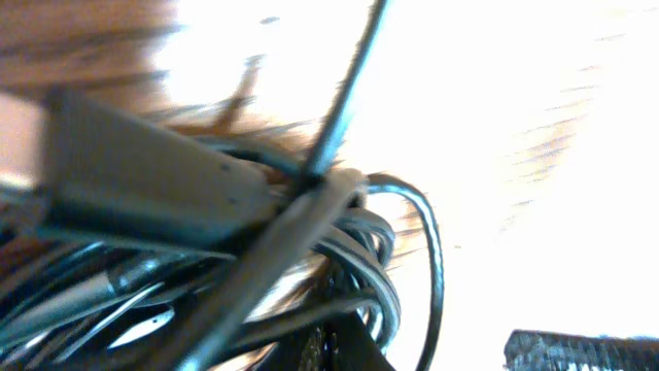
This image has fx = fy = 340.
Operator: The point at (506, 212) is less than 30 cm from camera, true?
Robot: Yes.
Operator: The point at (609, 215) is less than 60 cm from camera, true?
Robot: Yes.
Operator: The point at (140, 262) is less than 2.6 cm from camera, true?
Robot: No.
